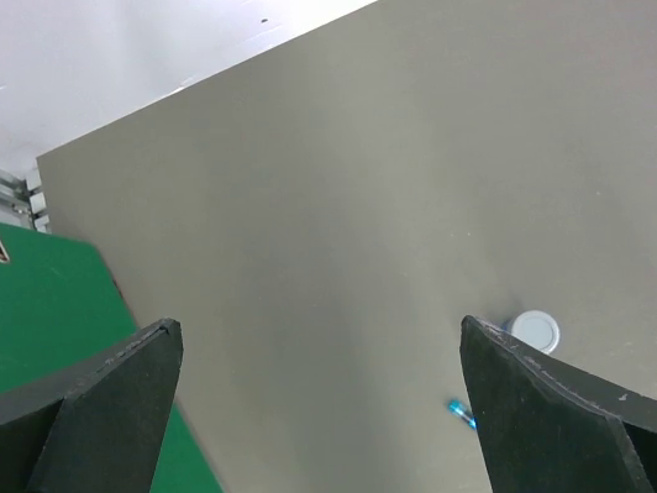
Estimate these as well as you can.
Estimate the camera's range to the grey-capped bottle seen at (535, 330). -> Roughly 33.6 centimetres from the viewpoint.
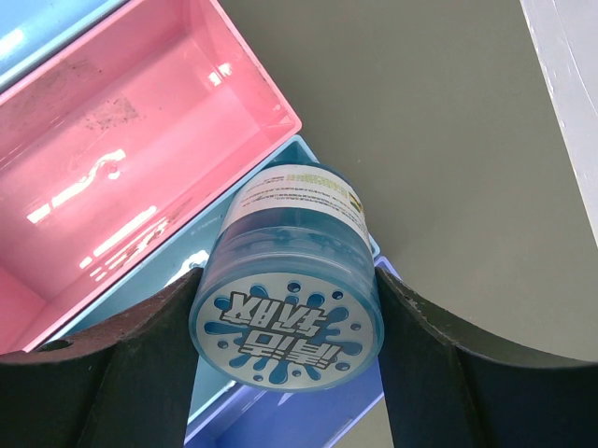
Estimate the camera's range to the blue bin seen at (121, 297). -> Roughly 21.7 centimetres from the viewpoint.
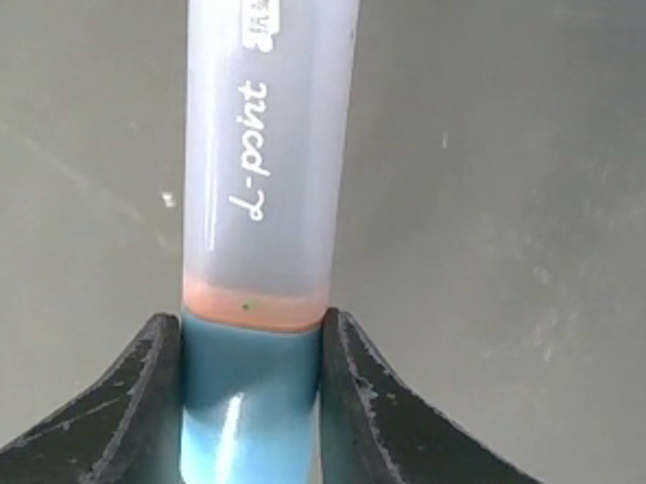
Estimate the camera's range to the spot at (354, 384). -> Roughly 10.9 centimetres from the viewpoint.
